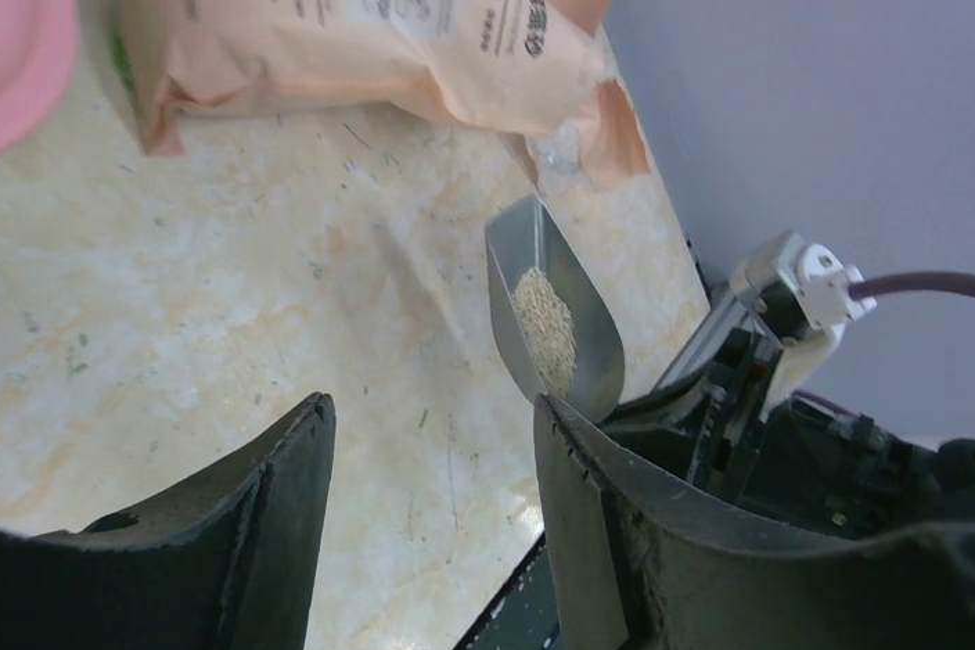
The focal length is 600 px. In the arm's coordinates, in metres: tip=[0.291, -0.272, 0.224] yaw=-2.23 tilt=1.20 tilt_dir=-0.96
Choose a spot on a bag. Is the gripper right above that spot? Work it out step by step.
Bag: pixel (495, 65)
Spot straight below the gripper: (191, 441)
Error right in the image ≈ 0.117 m
Error up in the image ≈ 0.212 m
Image right, in the arm's axes = (cos(yaw), sin(yaw)) = (cos(-2.23), sin(-2.23)) = (-0.612, -0.790)
Image up, in the arm's axes = (-sin(yaw), cos(yaw)) = (0.790, -0.612)
Move = error right * image right + error up * image up = 0.117 * (-0.612, -0.790) + 0.212 * (0.790, -0.612) = (0.096, -0.222) m
Goal = tip + move = (0.291, -0.272) + (0.096, -0.222) = (0.387, -0.494) m
Length of the move = sqrt(0.096^2 + (-0.222)^2) = 0.242 m
Lined up (within 0.02 m)? 0.242 >= 0.02, so no
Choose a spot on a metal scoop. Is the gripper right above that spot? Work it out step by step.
Metal scoop: pixel (528, 246)
Spot straight below the gripper: (191, 441)
Error right in the image ≈ 0.159 m
Error up in the image ≈ 0.118 m
Image right, in the arm's axes = (cos(yaw), sin(yaw)) = (cos(-2.23), sin(-2.23)) = (-0.612, -0.790)
Image up, in the arm's axes = (-sin(yaw), cos(yaw)) = (0.790, -0.612)
Move = error right * image right + error up * image up = 0.159 * (-0.612, -0.790) + 0.118 * (0.790, -0.612) = (-0.004, -0.198) m
Goal = tip + move = (0.291, -0.272) + (-0.004, -0.198) = (0.287, -0.470) m
Length of the move = sqrt((-0.004)^2 + (-0.198)^2) = 0.198 m
Lined up (within 0.02 m)? 0.198 >= 0.02, so no
